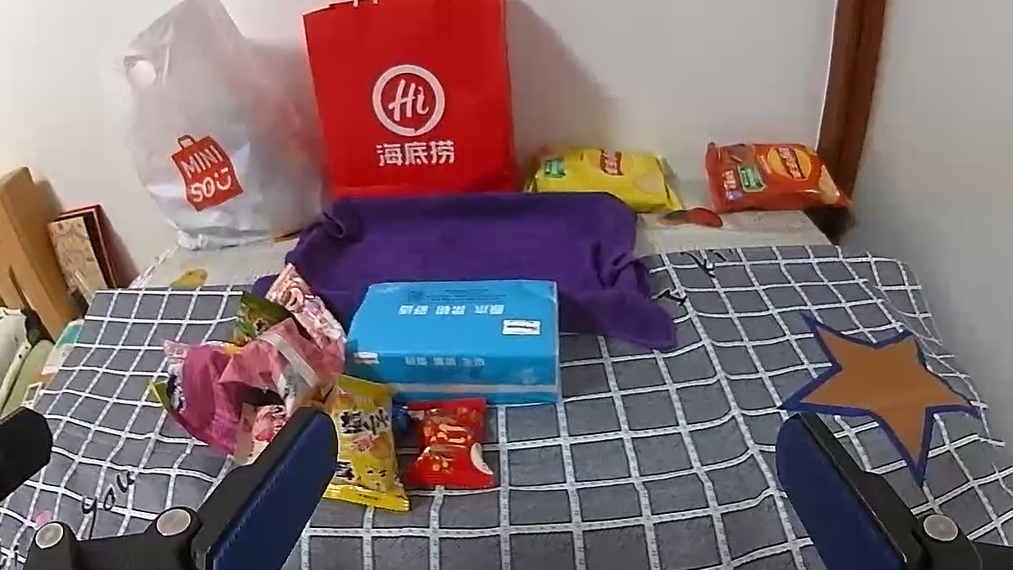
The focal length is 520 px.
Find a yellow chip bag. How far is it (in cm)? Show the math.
Position in the image: (633, 176)
Endpoints: (534, 173), (669, 184)
Size in pixels = sqrt((669 - 534)^2 + (184 - 173)^2) = 135 px
Physical size: about 16.9 cm
Distance = focal length * physical size / size in pixels = 520 * 16.9 / 135 = 65.1 cm
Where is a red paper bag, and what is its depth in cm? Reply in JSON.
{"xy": [409, 74], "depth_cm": 52.8}
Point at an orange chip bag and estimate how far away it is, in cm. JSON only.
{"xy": [749, 176], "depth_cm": 63.8}
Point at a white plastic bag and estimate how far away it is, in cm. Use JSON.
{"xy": [218, 138], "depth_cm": 49.9}
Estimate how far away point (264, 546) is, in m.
0.070
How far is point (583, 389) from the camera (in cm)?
38.4
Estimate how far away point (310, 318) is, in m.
0.400
